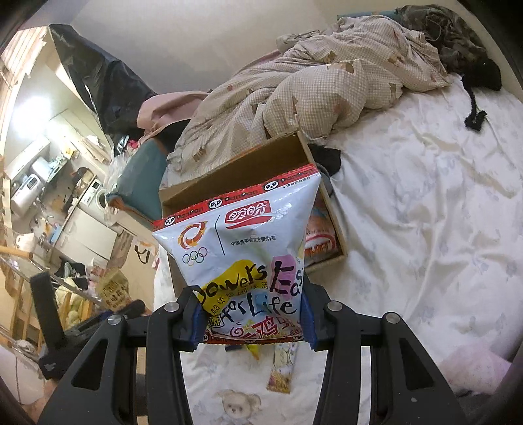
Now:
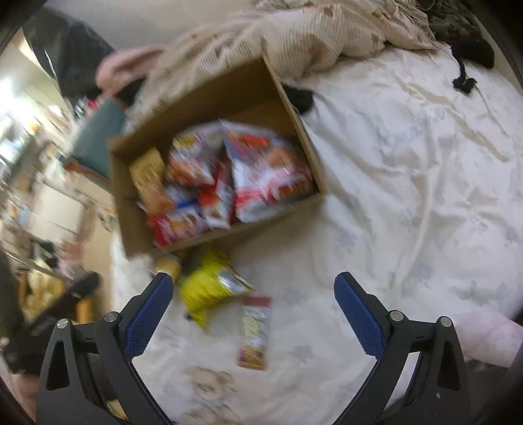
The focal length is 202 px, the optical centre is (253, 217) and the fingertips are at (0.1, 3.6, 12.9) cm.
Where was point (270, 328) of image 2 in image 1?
[296, 358]
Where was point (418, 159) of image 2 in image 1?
[428, 213]
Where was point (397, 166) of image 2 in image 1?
[410, 221]
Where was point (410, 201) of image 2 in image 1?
[419, 253]
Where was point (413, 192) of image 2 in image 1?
[422, 244]
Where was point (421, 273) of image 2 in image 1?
[424, 313]
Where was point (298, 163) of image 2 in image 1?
[323, 227]
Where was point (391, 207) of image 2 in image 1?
[402, 258]
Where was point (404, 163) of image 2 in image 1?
[415, 218]
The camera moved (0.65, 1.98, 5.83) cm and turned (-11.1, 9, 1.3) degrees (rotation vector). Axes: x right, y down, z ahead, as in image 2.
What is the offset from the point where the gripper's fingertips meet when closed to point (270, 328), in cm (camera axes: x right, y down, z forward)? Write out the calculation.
Match in image 1: (296, 358)
Lens distortion: too large to triangulate
Estimated depth: about 21.4 cm
Right of the camera: about 2.0 cm
Down from the camera: about 13.2 cm
Offset = (right, down, depth) - fingertips = (2.0, 13.2, 21.4) - (0.1, 3.6, 12.9) = (1.9, 9.6, 8.5) cm
Would the fingertips close on that exact spot? no
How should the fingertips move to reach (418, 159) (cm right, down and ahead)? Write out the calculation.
Match in image 1: (428, 213)
Lens distortion: too large to triangulate
Estimated depth: about 19.2 cm
Right of the camera: about 21.8 cm
Down from the camera: about -7.7 cm
Offset = (right, down, depth) - fingertips = (21.8, -7.7, 19.2) - (0.1, 3.6, 12.9) = (21.7, -11.3, 6.3) cm
Would the fingertips close on that exact spot? no
